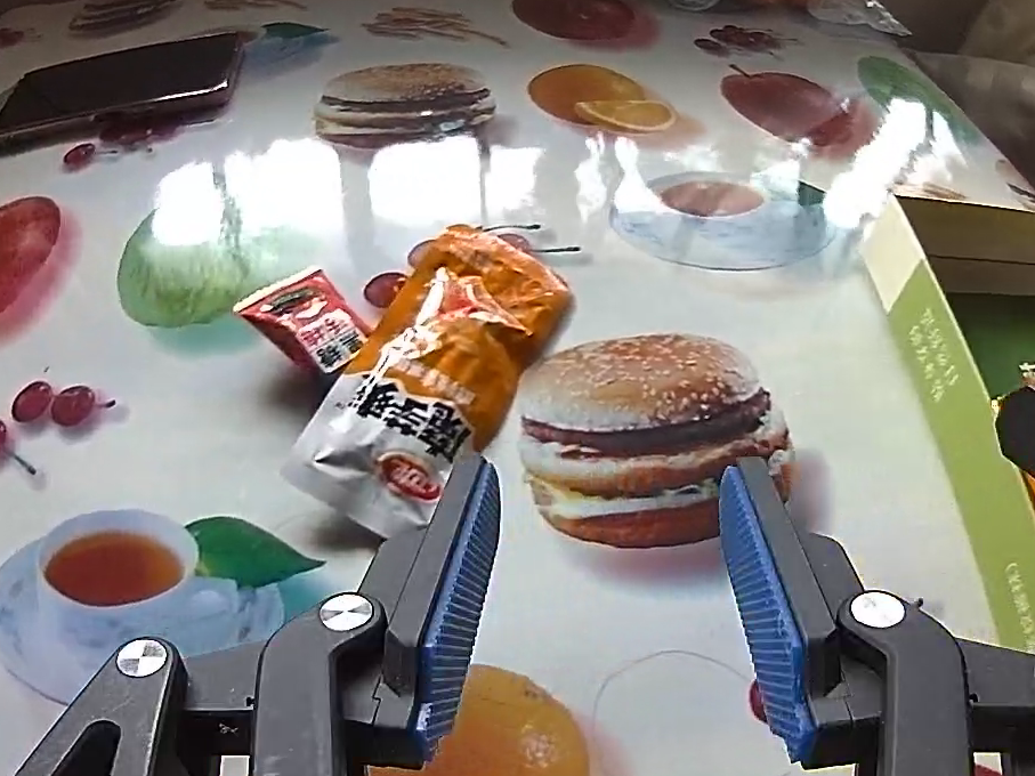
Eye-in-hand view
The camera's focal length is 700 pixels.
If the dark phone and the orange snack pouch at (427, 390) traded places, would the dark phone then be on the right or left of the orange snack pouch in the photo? Right.
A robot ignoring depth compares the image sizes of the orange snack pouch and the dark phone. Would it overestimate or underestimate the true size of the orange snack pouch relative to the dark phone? Overestimate.
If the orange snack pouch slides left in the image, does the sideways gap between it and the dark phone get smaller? Yes.
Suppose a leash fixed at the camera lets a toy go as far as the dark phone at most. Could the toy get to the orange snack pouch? Yes.
